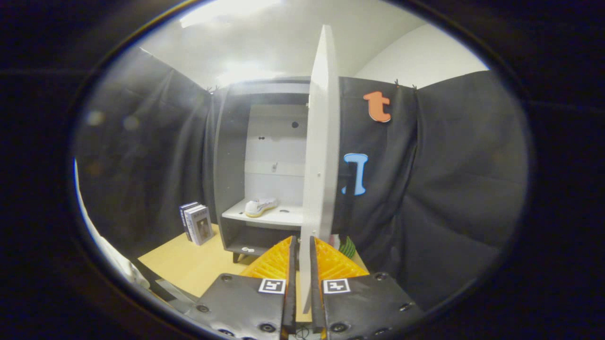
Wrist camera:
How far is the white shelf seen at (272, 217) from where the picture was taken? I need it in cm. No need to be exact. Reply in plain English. The white shelf seen at (272, 217) sits 58 cm from the camera.
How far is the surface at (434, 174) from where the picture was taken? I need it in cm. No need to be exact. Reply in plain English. The surface at (434, 174) sits 68 cm from the camera.
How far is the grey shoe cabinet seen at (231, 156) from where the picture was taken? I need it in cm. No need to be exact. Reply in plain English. The grey shoe cabinet seen at (231, 156) sits 62 cm from the camera.
